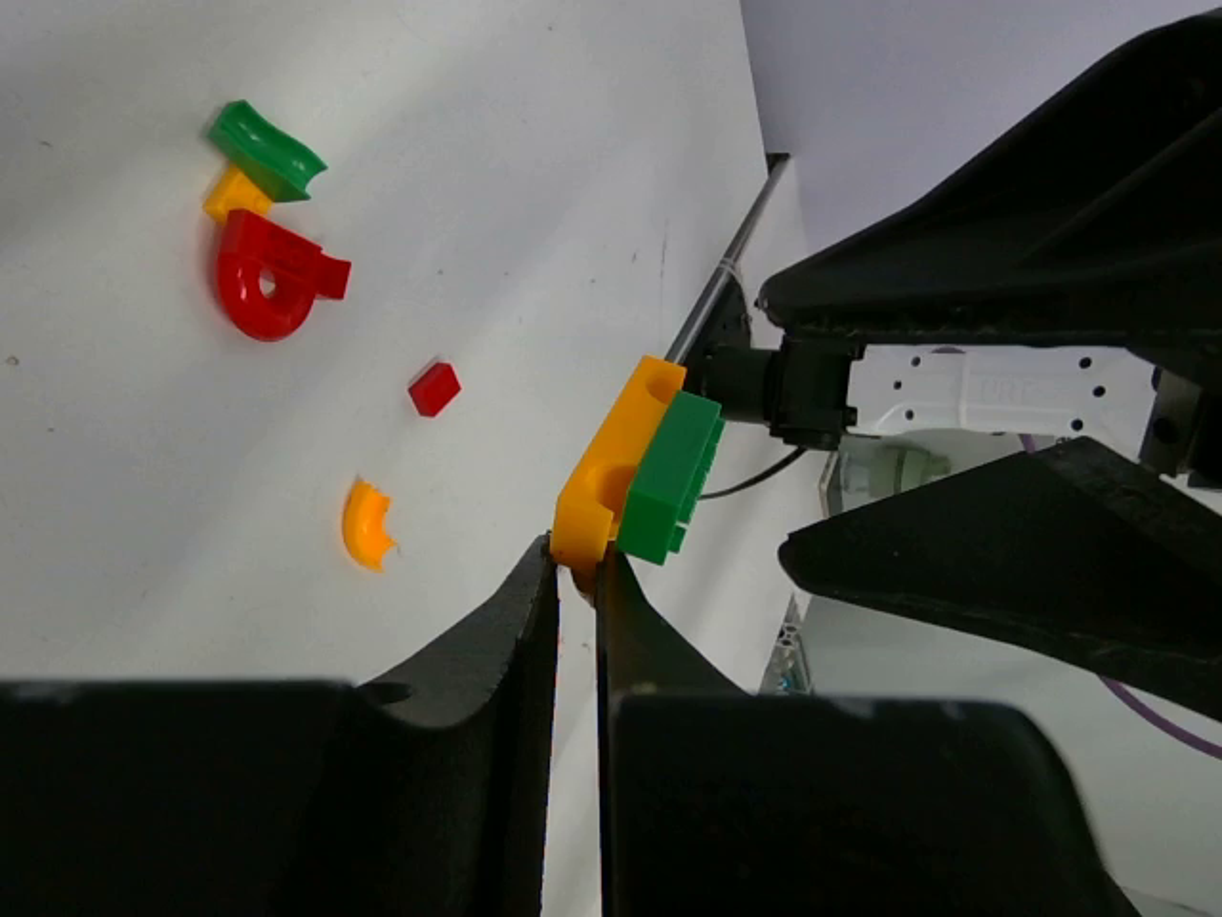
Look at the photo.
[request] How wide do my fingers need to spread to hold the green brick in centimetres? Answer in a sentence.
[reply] It's about 1.2cm across.
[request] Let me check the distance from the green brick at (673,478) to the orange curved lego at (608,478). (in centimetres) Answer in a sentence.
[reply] I get 1.1cm.
